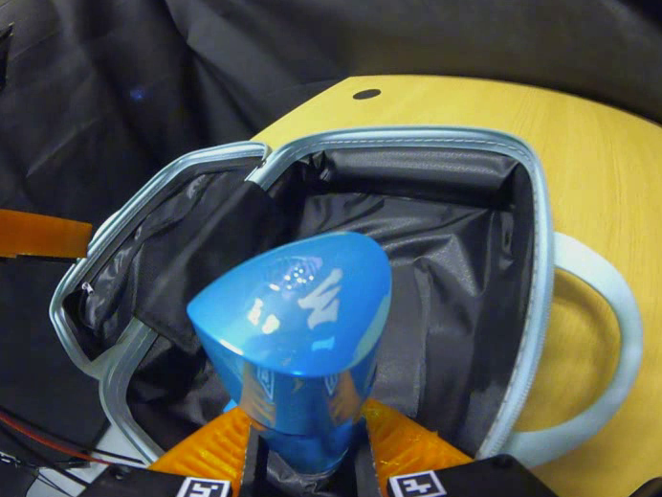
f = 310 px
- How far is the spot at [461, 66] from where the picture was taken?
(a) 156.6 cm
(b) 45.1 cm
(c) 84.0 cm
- b
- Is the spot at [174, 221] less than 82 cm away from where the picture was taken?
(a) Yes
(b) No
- a
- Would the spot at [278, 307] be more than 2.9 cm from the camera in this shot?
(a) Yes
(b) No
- a
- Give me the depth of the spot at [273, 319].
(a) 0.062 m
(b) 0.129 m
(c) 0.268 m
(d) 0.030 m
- a
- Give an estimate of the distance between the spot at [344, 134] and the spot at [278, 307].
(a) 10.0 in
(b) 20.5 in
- a
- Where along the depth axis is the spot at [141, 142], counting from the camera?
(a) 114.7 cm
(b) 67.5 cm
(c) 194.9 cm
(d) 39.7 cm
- b
